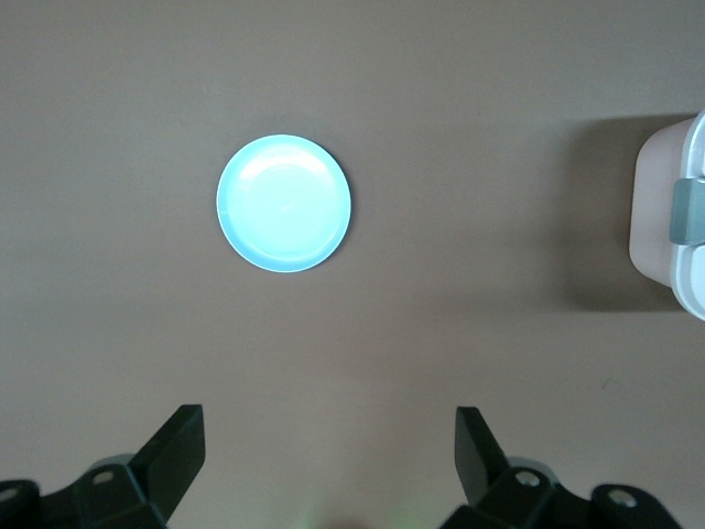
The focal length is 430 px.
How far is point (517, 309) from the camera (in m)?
0.601
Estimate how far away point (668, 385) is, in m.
0.604
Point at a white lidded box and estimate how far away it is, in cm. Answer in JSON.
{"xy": [674, 215], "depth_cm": 42.1}
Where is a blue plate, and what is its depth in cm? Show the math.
Position in the image: (283, 202)
Endpoints: (284, 135), (284, 272)
Apparent span = 272 - 135 = 137 px
Actual span ≈ 18.7 cm
Depth = focal length * actual span / apparent span = 430 * 18.7 / 137 = 58.7 cm
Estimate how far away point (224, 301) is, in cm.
63.2
